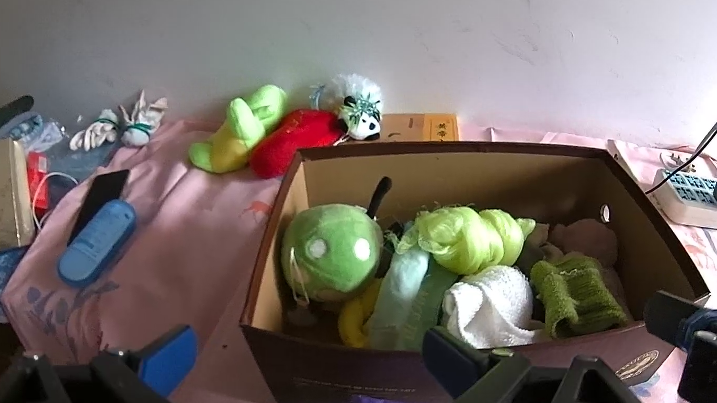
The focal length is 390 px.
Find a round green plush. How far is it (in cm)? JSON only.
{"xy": [335, 243], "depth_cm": 27.3}
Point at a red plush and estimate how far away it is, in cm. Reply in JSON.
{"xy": [303, 127], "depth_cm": 55.3}
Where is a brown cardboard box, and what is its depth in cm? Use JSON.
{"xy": [550, 184], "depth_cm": 34.8}
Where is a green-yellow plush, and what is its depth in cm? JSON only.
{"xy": [251, 118], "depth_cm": 54.2}
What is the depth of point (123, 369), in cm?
8.4
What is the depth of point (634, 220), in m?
0.266
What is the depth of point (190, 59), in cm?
66.0
